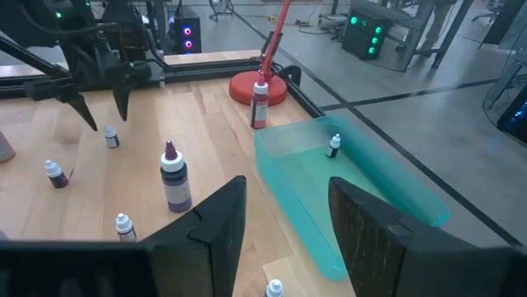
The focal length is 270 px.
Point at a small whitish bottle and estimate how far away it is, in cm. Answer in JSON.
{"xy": [332, 151], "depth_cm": 50.7}
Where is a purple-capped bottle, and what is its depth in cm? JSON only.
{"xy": [174, 176], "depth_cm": 35.0}
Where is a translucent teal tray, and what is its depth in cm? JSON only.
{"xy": [297, 169], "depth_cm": 48.5}
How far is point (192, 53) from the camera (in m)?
2.70
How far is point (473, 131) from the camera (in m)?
2.20
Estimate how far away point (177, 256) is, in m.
0.04
